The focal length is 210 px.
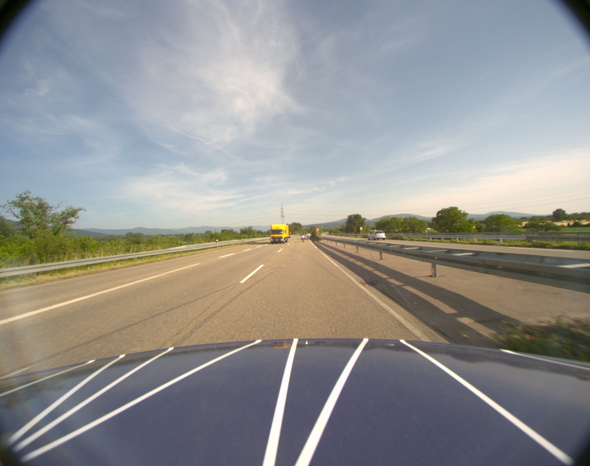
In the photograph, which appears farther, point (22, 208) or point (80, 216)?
point (80, 216)

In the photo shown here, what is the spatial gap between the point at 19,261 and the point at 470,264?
23.7 meters

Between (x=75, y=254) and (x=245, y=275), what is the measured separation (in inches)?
549

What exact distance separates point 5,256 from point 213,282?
16670 mm

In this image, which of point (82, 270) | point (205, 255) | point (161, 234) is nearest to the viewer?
point (82, 270)

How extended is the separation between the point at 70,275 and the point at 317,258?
42.3 ft

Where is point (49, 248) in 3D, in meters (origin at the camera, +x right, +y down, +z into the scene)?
(-15.09, 0.78, 12.66)

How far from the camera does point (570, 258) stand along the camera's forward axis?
29.5ft

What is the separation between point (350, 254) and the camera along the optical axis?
14.8 m

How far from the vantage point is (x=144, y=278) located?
8.56m

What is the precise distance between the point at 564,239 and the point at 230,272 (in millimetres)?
18499

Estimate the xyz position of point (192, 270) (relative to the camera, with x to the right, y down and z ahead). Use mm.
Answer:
(-5183, 1746, 10316)

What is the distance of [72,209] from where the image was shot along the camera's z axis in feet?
116

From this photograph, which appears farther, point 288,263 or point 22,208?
point 22,208

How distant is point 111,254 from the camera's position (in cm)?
1711

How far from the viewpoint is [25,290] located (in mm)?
7782

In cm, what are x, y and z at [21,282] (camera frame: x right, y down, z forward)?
(-1118, 190, 842)

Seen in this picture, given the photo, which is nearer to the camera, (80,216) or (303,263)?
(303,263)

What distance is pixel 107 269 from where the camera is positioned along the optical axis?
1176cm

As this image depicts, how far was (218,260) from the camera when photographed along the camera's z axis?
13964 millimetres

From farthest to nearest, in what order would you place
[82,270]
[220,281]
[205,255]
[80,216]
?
1. [80,216]
2. [205,255]
3. [82,270]
4. [220,281]

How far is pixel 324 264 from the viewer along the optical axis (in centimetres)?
1103

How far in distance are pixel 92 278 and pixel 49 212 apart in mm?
39992
